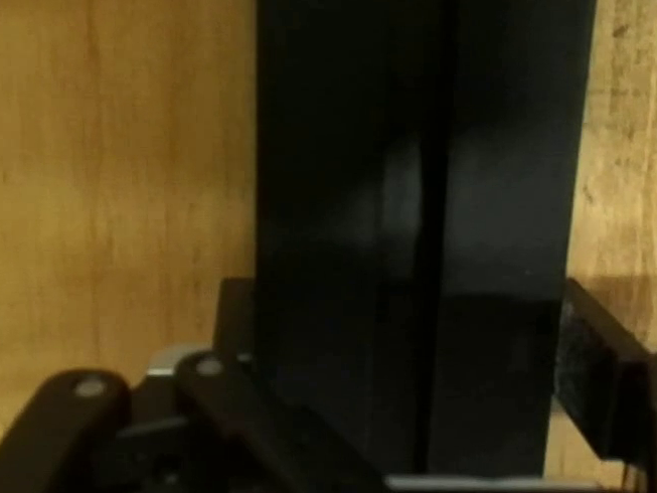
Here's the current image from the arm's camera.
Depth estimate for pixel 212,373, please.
Depth: 118 millimeters.
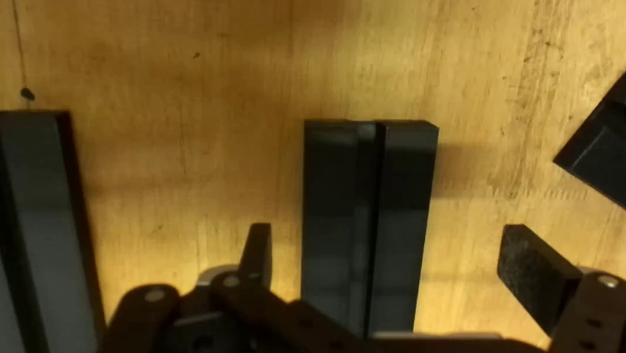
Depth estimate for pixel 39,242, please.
Depth: 208 millimeters.
